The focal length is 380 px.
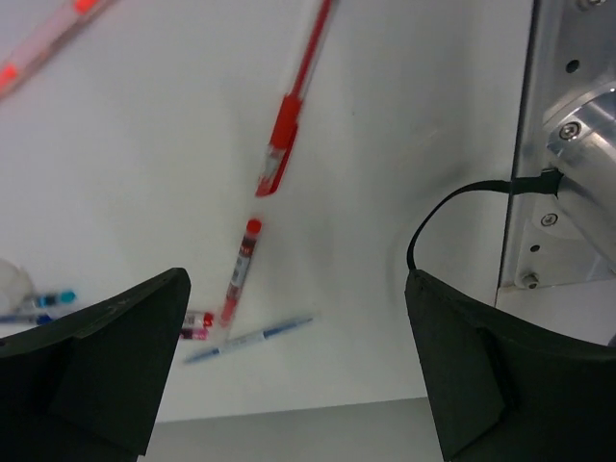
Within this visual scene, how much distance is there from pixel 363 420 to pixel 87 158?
0.435 metres

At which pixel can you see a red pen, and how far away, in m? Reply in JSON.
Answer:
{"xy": [286, 125], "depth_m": 0.205}

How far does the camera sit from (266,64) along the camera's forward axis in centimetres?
19.0

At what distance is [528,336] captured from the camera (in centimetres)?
8.1

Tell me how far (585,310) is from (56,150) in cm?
39.5

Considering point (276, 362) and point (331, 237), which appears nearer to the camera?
point (331, 237)

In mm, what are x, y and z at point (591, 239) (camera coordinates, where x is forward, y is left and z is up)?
(189, -143, -2)

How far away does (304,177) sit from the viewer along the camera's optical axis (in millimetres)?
232

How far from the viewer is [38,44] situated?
7.22 inches

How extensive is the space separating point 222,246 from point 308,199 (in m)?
0.073

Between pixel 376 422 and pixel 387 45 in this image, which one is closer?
pixel 387 45

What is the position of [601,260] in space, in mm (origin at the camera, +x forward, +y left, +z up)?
(251, -196, -16)

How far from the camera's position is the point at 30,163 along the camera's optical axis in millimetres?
228

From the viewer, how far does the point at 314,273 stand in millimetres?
283

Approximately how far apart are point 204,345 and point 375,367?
16.2cm

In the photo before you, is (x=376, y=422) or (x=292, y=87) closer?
(x=292, y=87)

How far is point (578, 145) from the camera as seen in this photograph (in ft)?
0.638

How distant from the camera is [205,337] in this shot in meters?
0.331
